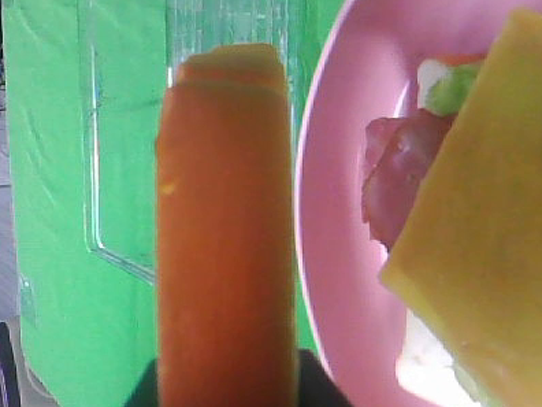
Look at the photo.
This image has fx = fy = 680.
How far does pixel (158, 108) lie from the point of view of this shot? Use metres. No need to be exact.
0.40
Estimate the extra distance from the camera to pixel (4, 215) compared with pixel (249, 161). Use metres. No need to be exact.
3.23
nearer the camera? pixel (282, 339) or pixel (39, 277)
pixel (282, 339)
